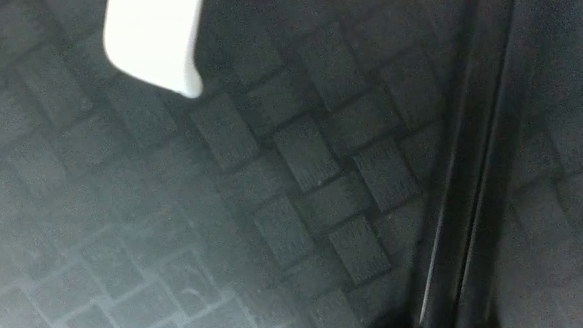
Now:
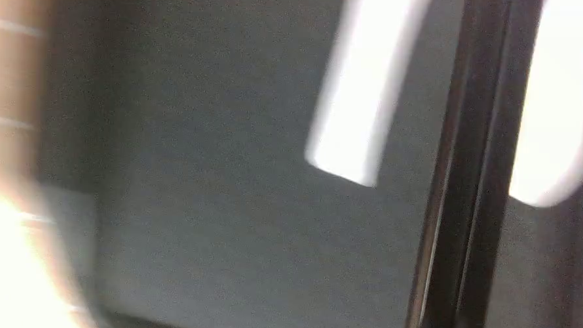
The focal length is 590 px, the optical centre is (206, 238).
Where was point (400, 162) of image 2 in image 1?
out of view
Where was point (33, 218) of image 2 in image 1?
out of view
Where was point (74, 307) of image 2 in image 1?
out of view
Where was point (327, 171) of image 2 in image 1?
out of view
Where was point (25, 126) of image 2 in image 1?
out of view
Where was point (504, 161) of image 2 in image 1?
moved
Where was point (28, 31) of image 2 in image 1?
out of view
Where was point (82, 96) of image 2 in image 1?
out of view
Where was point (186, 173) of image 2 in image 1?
out of view
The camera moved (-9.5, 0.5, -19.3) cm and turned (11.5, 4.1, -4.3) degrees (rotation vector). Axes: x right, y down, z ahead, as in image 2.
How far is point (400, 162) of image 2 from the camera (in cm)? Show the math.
In image 1: out of view, so can't triangulate
Depth by eye ~ 29.2 cm
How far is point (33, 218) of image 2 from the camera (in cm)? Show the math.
In image 1: out of view, so can't triangulate
Depth by eye ~ 28.3 cm
